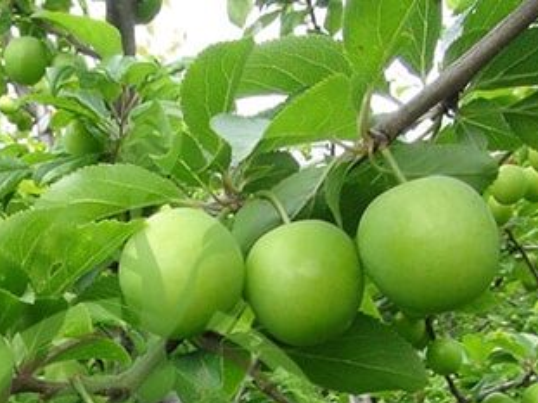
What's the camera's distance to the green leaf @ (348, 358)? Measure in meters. 0.422 meters
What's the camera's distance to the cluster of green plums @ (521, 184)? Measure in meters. 0.767 meters
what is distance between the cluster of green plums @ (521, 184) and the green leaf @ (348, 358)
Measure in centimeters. 38.6 centimeters
